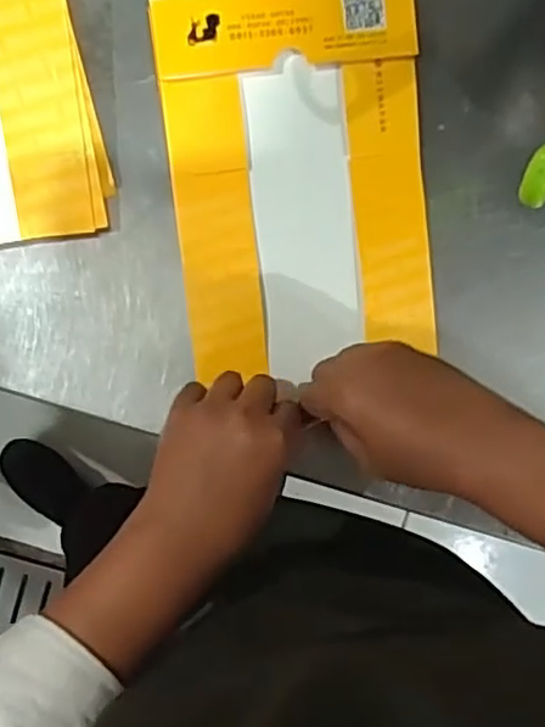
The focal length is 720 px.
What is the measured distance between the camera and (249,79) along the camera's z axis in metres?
0.45

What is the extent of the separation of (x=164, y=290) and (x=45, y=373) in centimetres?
9.2

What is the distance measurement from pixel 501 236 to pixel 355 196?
0.323 ft

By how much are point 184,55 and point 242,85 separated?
38mm

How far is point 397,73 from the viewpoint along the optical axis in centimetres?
46.0

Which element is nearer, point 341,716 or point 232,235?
point 341,716

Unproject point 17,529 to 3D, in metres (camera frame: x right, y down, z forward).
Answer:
(-0.484, 0.317, 1.306)

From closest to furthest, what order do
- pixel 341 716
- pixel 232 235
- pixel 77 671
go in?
pixel 341 716
pixel 77 671
pixel 232 235

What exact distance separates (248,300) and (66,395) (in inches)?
5.13

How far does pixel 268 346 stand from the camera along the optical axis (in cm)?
45.9

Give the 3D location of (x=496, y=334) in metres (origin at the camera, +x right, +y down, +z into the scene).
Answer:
(0.144, -0.016, 0.482)

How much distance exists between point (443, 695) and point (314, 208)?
0.32 metres

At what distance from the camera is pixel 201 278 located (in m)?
0.45

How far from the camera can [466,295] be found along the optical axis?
47.7cm

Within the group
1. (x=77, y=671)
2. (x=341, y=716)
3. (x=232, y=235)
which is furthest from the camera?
(x=232, y=235)

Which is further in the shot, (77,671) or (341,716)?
(77,671)

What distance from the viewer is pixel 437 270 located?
472 millimetres

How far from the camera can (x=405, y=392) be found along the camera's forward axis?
1.216 ft

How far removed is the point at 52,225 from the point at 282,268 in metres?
0.14

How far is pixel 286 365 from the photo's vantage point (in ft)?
1.52

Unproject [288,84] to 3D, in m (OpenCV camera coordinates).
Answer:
(0.008, -0.163, 0.452)

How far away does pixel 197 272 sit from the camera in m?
0.45
